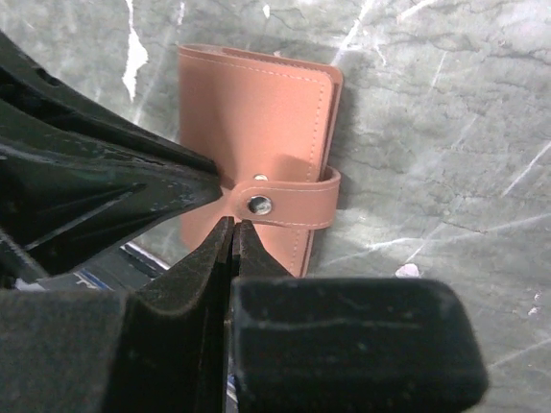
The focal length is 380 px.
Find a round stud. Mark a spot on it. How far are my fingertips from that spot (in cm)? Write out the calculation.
Where the fingertips would meet: at (243, 222), depth ≈ 14.9 cm
Round stud: at (262, 205), depth ≈ 15.7 cm
Ahead = object depth − fingertip depth = 15.7 − 14.9 = 0.8 cm
Right of the fingertips ≈ 0.8 cm
Down from the fingertips ≈ -0.6 cm
Straight-line distance = √(ahead² + right² + down²) = √(0.8² + 0.8² + (-0.6)²) = 1.3 cm
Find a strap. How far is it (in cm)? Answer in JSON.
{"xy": [306, 204], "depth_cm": 14.9}
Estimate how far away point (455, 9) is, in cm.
12.1
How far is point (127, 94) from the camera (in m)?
0.22
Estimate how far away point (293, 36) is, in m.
0.15
